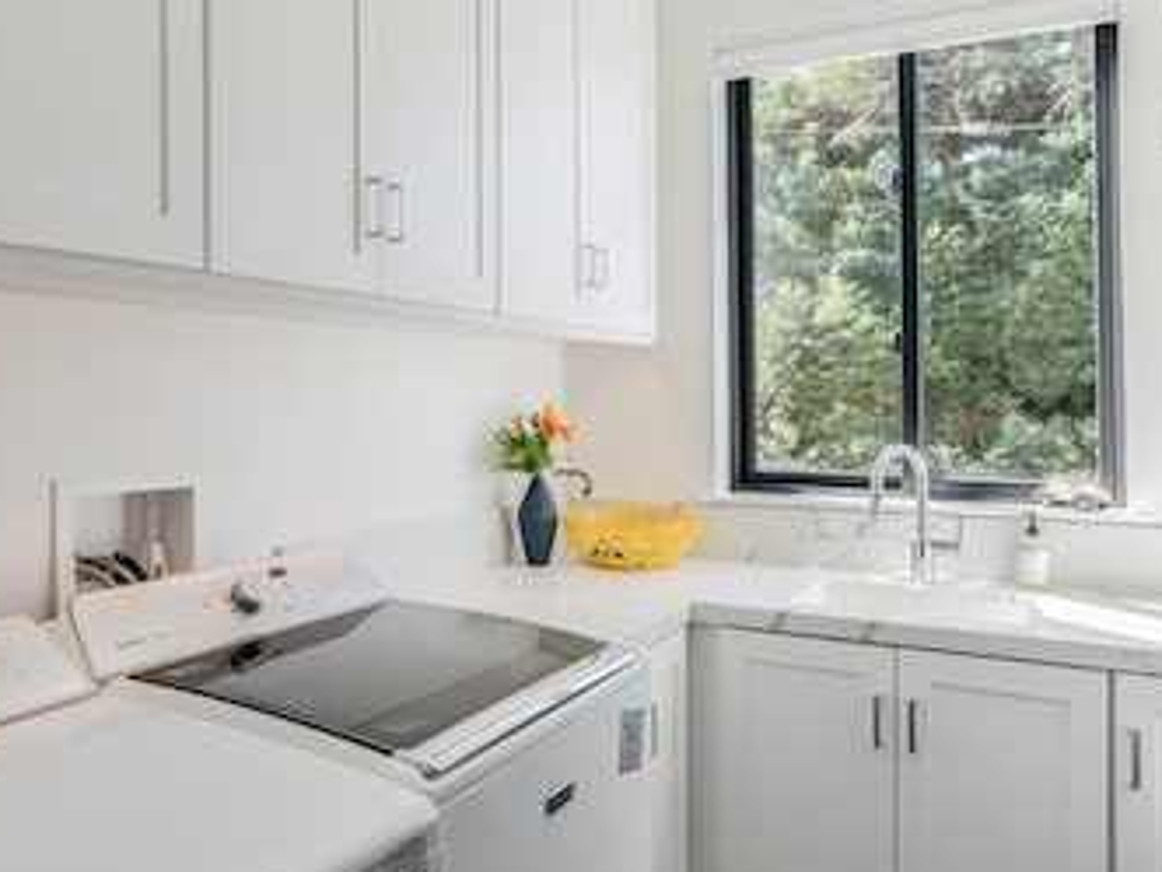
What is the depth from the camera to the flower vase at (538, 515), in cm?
258.2
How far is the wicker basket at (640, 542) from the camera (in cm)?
259.2
